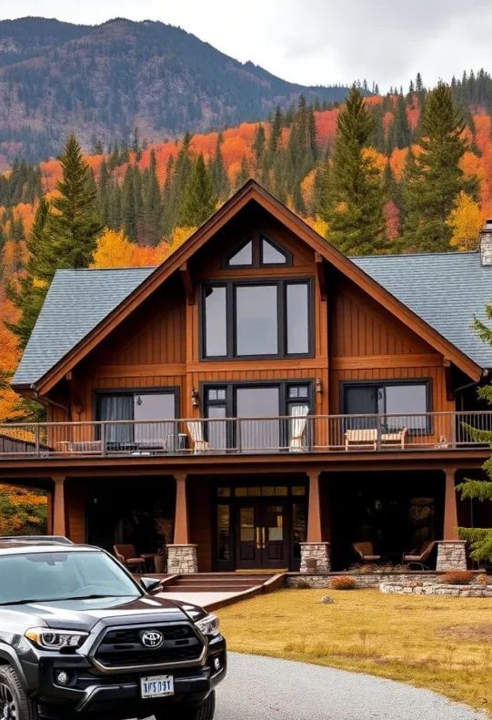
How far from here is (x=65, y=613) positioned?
9.50 metres

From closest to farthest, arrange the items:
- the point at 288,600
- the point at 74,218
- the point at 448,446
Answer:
1. the point at 288,600
2. the point at 448,446
3. the point at 74,218

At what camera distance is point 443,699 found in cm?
1197

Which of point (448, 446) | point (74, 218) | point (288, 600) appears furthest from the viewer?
point (74, 218)

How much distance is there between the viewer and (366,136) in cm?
7302

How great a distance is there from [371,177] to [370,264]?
35729mm

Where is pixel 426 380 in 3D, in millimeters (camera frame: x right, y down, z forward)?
(5094, 566, 32247)

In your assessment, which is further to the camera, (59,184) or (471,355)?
(59,184)

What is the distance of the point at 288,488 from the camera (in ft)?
108

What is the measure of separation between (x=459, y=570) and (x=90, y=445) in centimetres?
1080

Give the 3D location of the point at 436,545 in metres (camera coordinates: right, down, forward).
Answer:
(5.22, 5.09, 31.14)

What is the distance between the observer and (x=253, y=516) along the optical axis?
33.2 meters

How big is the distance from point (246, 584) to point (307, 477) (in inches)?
195

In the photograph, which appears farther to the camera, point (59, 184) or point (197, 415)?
point (59, 184)

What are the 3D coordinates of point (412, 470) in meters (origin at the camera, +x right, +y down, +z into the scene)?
(4.51, 2.98, 30.80)

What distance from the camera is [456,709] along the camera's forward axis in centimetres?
1132

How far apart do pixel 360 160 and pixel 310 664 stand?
58.2 metres

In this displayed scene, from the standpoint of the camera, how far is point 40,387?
32.4 m

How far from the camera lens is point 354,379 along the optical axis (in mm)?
32699

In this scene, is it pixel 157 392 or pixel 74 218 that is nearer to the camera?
pixel 157 392

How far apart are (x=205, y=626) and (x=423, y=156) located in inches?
2876

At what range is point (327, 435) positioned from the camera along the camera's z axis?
1237 inches

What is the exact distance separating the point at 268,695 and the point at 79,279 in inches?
1082
